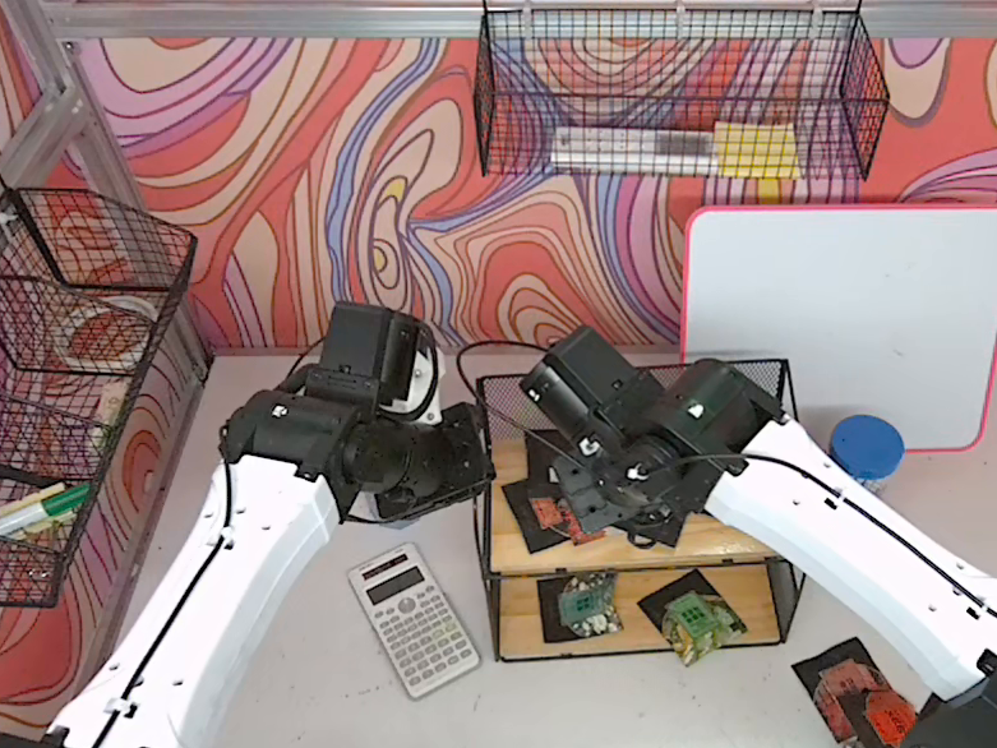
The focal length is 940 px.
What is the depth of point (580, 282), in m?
1.191
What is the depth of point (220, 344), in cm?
125.2
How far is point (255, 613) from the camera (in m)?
0.494
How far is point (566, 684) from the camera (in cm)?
93.9
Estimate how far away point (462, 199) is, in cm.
109.6
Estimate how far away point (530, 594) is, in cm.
98.3
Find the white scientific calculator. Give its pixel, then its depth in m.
(409, 613), 0.971 m
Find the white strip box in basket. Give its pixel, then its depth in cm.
(577, 153), 83.6 cm
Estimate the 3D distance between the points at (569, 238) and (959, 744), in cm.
78.8
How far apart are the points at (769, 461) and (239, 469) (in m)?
0.299
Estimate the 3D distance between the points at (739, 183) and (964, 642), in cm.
70.7
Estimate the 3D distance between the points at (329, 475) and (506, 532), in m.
0.323
